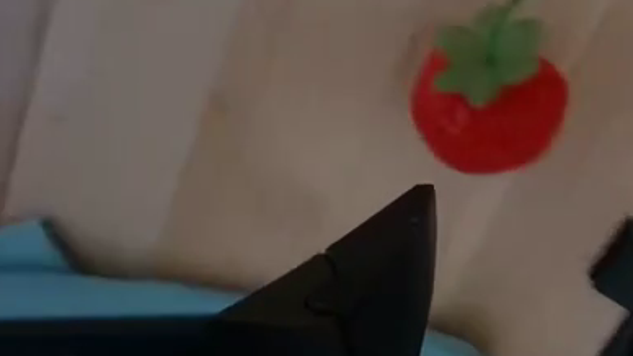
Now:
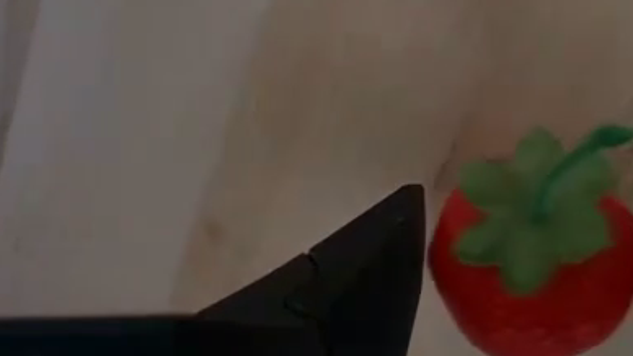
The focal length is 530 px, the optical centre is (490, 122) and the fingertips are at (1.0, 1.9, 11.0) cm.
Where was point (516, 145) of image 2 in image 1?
[467, 21]
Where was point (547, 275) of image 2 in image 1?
[495, 94]
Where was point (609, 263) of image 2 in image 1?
[540, 92]
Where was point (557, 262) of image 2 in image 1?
[502, 84]
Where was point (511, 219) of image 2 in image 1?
[470, 62]
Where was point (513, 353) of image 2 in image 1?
[468, 161]
